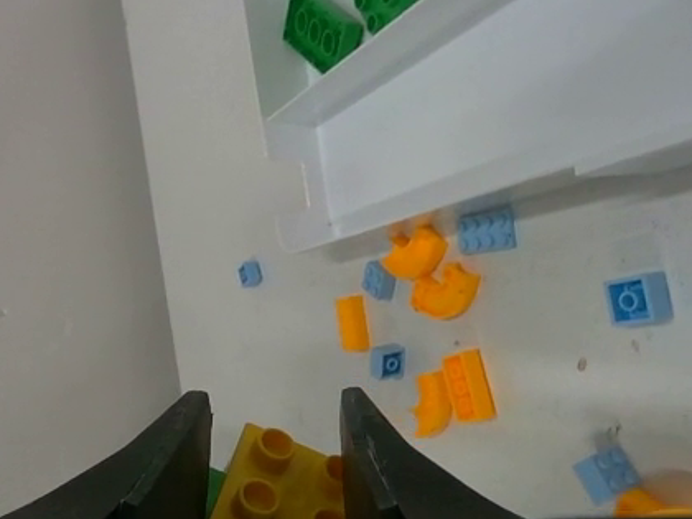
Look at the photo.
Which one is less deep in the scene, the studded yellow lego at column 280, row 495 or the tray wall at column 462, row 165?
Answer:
studded yellow lego
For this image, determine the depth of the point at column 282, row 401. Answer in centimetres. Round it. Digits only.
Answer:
48
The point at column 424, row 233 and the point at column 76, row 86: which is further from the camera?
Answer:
point at column 76, row 86
